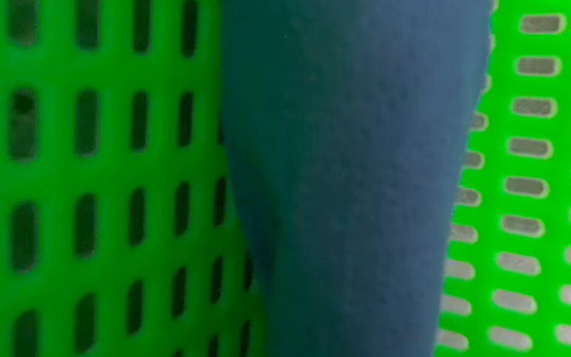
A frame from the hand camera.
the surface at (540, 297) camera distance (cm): 13
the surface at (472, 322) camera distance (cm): 14
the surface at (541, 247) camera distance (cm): 13
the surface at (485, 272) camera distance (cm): 14
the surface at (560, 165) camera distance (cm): 12
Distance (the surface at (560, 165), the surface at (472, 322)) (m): 0.05
